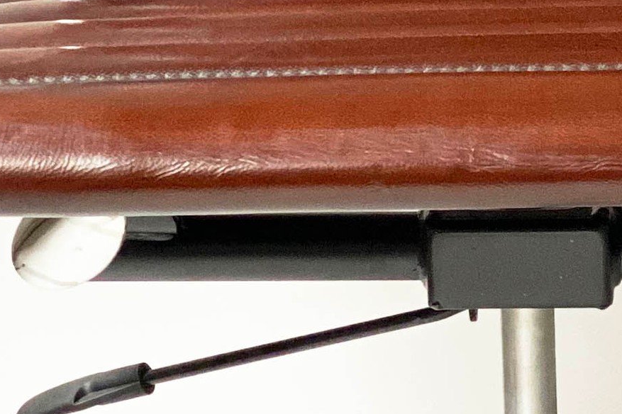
- depth to the seat cushion: 1.50 m
- pixel 557,232 vs the metal control rod farther: The metal control rod
- spatial distance pixel 216,94 to the metal control rod near 206,366: 0.34 m
- pixel 601,60 camera depth: 1.48 m
- pixel 287,96 distance from lens: 1.47 m
- pixel 216,94 z distance from camera: 1.47 m
